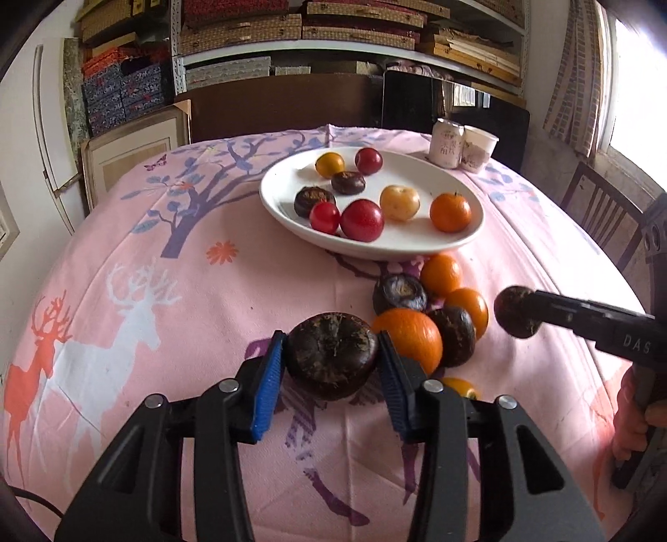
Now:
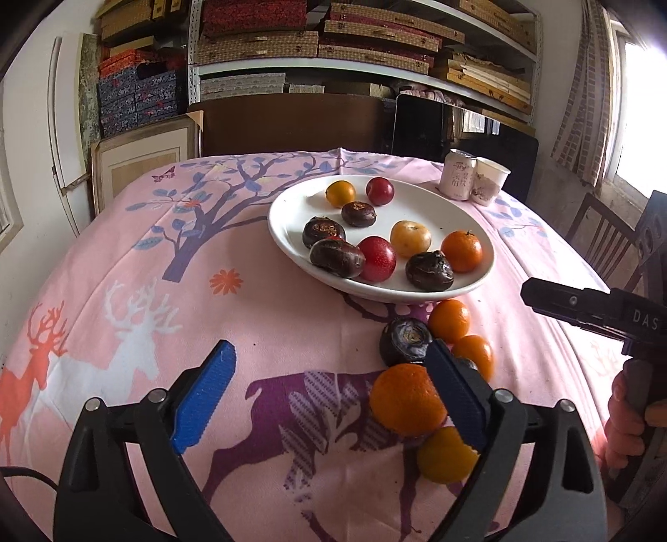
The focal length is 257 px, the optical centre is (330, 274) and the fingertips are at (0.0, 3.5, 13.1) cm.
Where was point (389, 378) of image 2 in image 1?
[383, 328]
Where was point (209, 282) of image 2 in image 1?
[205, 254]
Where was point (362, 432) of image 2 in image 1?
[360, 385]
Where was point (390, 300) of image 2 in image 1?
[381, 257]
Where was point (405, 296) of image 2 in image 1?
[396, 251]
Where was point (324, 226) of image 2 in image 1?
[315, 194]
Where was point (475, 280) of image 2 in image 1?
[465, 237]
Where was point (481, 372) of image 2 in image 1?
[473, 323]
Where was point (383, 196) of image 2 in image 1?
[372, 165]
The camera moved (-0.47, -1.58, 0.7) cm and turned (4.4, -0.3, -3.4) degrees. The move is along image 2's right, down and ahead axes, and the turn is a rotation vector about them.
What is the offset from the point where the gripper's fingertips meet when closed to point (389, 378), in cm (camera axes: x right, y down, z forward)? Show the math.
In image 1: (383, 328)
Lens distortion: too large to triangulate
Depth by eye ≈ 12.6 cm
Right of the camera ≈ 3.1 cm
Down from the camera ≈ 5.5 cm
Offset = (right, down, depth) − fingertips = (3.1, 5.5, 12.6) − (0.0, 3.5, 13.1) = (3.1, 2.0, -0.5) cm
Is that point where the fingertips would close? no
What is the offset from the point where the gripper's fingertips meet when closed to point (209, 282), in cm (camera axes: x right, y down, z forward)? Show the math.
In image 1: (205, 254)
Lens distortion: too large to triangulate
Depth by eye ≈ 22.1 cm
Right of the camera ≈ -11.3 cm
Down from the camera ≈ 0.7 cm
Offset = (right, down, depth) − fingertips = (-11.3, 0.7, 22.1) − (0.0, 3.5, 13.1) = (-11.3, -2.8, 9.0) cm
Is that point where the fingertips would close? no
